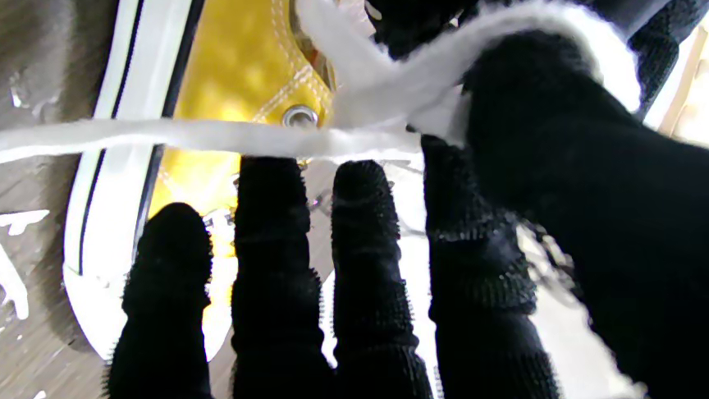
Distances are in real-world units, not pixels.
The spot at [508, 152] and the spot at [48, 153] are 5.5 inches apart.
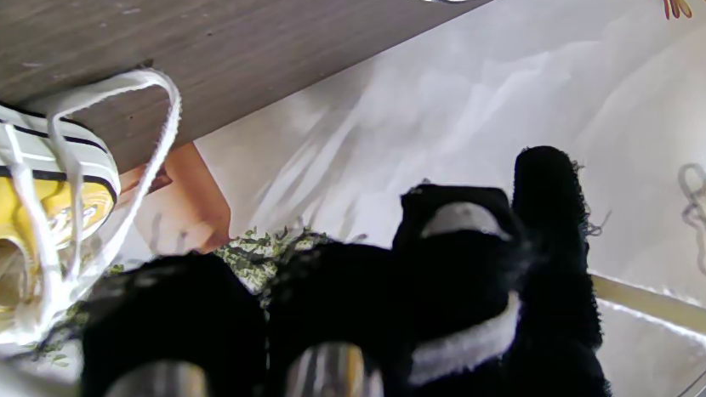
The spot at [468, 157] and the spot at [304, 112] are 8.1 inches apart.
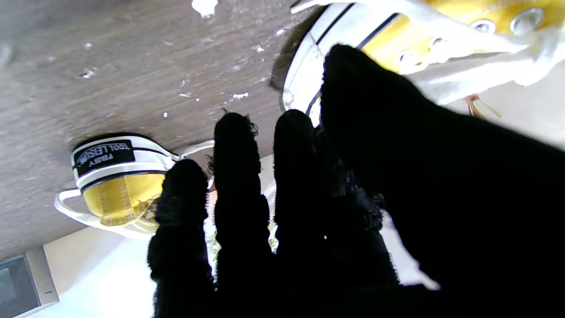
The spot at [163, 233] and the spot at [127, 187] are 4.5 inches apart.
